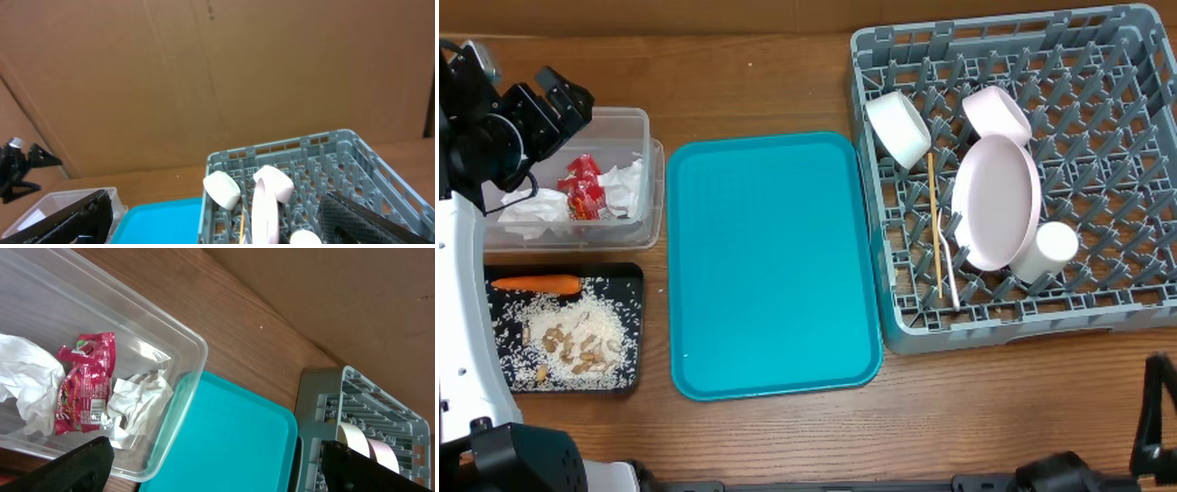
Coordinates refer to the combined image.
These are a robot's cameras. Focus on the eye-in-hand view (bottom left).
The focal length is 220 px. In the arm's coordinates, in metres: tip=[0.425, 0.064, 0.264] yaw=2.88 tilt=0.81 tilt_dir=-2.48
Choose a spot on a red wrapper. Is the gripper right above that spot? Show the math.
Red wrapper: at (80, 389)
Where the gripper would land: (120, 417)
Gap right in the picture: about -0.050 m
Gap up in the picture: about 0.035 m
Picture right, in the arm's axes = (cos(yaw), sin(yaw)) = (cos(2.88), sin(2.88)) = (-0.966, 0.259)
Picture up, in the arm's axes = (-sin(yaw), cos(yaw)) = (-0.259, -0.966)
Move = gap right * picture right + gap up * picture up = -0.050 * (-0.966, 0.259) + 0.035 * (-0.259, -0.966) = (0.039, -0.047) m
Goal = tip + move = (0.425, 0.064) + (0.039, -0.047) = (0.464, 0.017) m
Length of the move = sqrt(0.039^2 + (-0.047)^2) = 0.061 m
Lined up (within 0.02 m)? 0.061 >= 0.02, so no
